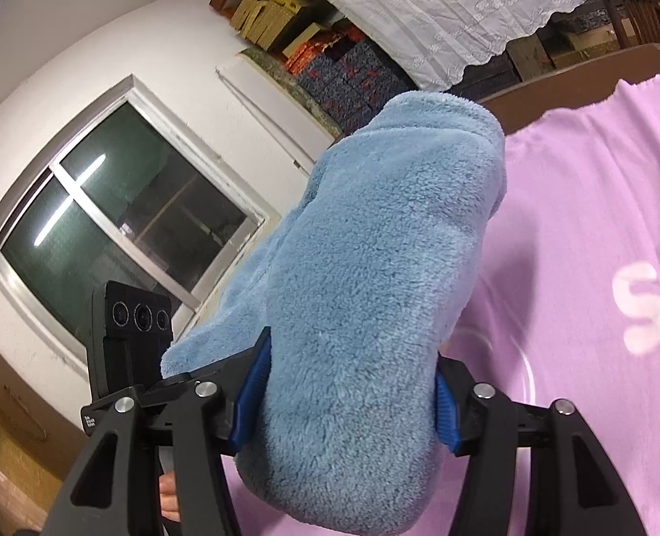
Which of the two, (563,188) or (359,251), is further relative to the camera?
(563,188)

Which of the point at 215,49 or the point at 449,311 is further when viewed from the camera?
the point at 215,49

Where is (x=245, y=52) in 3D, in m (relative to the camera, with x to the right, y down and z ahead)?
(-0.507, -1.233, 1.272)

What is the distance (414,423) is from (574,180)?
301 mm

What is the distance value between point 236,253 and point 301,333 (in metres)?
1.368

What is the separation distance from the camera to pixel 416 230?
10.1 cm

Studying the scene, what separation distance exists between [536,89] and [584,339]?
0.498m

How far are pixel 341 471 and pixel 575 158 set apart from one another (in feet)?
1.196

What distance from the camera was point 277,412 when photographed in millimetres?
83

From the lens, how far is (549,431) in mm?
55

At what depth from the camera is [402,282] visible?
0.093 m

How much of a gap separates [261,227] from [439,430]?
4.731 feet

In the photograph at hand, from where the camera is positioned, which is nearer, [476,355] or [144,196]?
[476,355]

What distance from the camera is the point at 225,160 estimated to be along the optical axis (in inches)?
50.25

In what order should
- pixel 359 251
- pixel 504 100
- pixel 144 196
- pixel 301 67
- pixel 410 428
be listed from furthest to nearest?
1. pixel 301 67
2. pixel 144 196
3. pixel 504 100
4. pixel 359 251
5. pixel 410 428

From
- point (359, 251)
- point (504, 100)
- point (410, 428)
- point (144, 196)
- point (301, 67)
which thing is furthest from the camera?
point (301, 67)

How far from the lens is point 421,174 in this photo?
0.360 feet

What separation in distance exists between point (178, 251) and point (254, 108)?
2.711ft

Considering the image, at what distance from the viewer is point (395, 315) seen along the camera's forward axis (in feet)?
0.291

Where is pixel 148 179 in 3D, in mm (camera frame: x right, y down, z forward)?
(-885, -421, 1157)

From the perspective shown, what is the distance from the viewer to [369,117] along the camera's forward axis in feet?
4.673

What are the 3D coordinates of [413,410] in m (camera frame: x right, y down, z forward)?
(0.025, 0.044, 0.079)

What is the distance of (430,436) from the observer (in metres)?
0.077
